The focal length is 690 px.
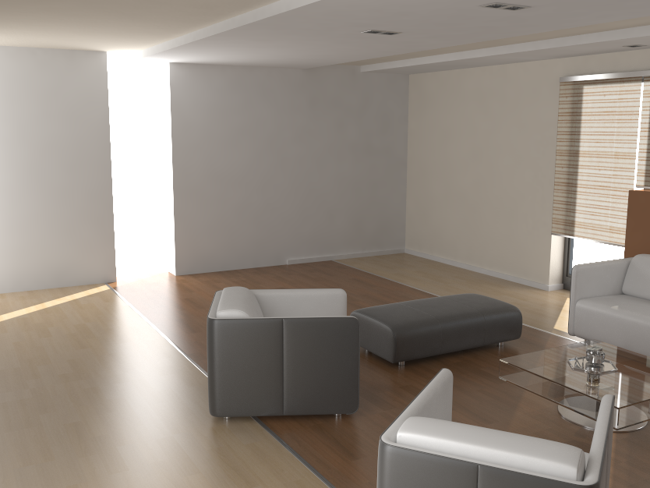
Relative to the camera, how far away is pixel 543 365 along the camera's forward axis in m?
4.37

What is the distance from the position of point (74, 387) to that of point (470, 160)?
18.4 ft

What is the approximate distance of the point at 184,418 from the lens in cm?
427

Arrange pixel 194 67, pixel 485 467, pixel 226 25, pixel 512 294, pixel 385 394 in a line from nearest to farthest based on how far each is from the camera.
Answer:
pixel 485 467 < pixel 385 394 < pixel 226 25 < pixel 512 294 < pixel 194 67

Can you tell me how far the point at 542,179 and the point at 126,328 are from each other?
4654 mm

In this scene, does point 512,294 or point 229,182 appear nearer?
point 512,294

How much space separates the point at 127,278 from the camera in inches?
322

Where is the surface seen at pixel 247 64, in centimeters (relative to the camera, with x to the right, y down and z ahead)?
(-92, -212, 814)

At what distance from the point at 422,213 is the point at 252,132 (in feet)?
8.64

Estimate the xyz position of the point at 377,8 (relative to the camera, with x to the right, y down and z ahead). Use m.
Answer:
(0.33, -1.47, 4.29)

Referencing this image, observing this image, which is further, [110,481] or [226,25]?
[226,25]

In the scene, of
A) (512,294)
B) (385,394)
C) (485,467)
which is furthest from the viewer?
(512,294)

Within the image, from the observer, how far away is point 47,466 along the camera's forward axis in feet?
12.0

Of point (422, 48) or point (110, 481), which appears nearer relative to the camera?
point (110, 481)

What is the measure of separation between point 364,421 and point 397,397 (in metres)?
0.44

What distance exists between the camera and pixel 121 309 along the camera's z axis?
268 inches

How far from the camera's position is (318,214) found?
920 cm

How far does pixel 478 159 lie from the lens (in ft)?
27.9

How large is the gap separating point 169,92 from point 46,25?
242cm

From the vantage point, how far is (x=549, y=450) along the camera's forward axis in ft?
7.64

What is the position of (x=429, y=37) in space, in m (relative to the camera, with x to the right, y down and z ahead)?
(0.86, -1.70, 5.69)

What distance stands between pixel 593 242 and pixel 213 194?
4.40 metres

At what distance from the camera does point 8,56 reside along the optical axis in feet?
23.4
